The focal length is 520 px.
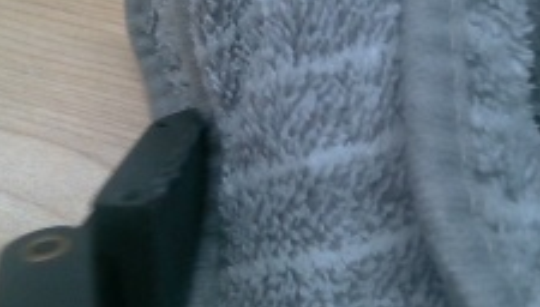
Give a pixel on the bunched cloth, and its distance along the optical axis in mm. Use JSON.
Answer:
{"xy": [325, 70], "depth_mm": 73}

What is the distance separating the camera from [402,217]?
68 millimetres

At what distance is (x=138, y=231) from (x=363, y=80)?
0.036 m

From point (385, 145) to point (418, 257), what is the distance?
1.5cm

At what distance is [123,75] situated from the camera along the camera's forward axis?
128 millimetres

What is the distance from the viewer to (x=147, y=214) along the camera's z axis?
2.66 inches

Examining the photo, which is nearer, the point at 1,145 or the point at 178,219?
the point at 178,219

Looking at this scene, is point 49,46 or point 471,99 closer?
point 471,99

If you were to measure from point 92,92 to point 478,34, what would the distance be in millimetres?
91

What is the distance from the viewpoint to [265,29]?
0.078 m

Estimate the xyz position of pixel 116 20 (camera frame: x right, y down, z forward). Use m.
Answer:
(-0.040, -0.035, 0.136)

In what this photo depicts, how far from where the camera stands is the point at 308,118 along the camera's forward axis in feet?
0.242

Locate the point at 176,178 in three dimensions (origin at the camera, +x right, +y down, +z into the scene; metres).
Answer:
(-0.013, 0.003, 0.075)

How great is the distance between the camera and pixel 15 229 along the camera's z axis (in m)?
0.112

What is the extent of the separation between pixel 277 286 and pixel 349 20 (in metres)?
0.039

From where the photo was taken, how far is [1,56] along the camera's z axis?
0.131m

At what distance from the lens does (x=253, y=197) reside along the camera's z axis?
0.078m
